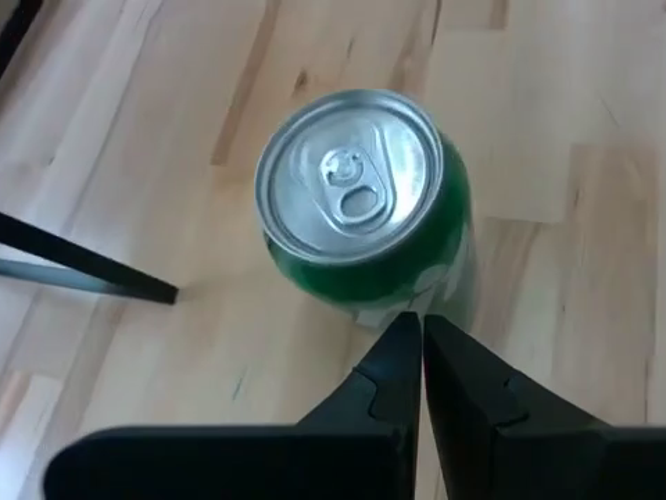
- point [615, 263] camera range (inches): 7.8
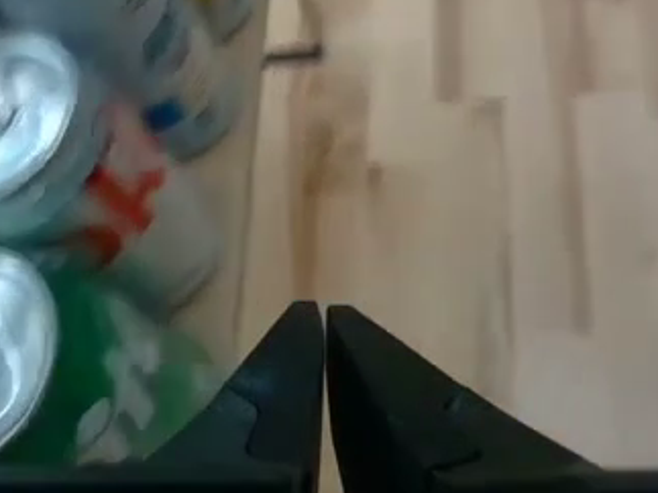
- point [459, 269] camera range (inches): 16.3
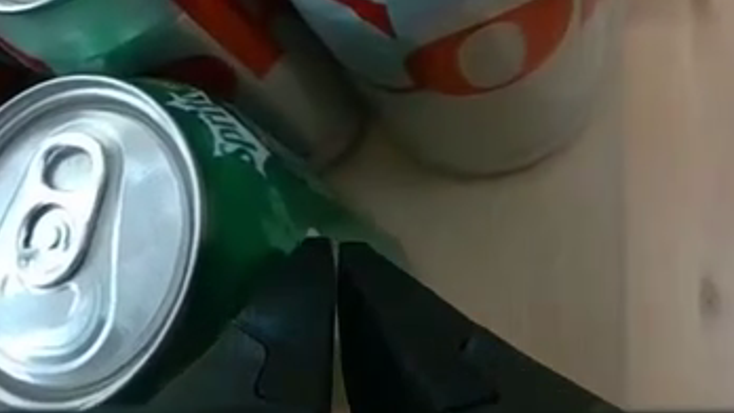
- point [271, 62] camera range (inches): 5.8
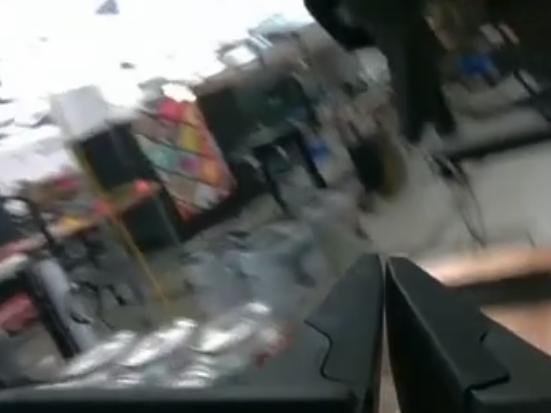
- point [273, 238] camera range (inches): 15.0
